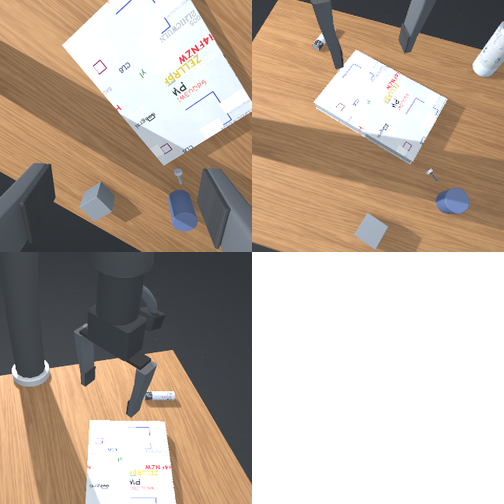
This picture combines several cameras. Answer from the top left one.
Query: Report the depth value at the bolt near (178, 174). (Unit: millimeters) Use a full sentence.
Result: The z-distance from the camera to the bolt near (178, 174) is 364 mm.
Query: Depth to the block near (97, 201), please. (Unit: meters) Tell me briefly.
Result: The block near (97, 201) is at a depth of 0.365 m.
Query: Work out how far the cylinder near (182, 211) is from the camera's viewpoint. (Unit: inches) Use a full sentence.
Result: The camera sees the cylinder near (182, 211) at a depth of 13.6 in.
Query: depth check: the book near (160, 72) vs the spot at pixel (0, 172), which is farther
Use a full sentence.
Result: Of the pair the book near (160, 72) and the spot at pixel (0, 172), the one farther out is the spot at pixel (0, 172).
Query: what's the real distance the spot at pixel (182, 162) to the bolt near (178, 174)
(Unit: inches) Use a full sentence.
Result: The estimated distance from the bolt near (178, 174) to the spot at pixel (182, 162) is 0.9 in.
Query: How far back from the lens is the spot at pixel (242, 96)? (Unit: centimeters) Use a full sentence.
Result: The spot at pixel (242, 96) lies at roughly 29.0 cm from the camera.
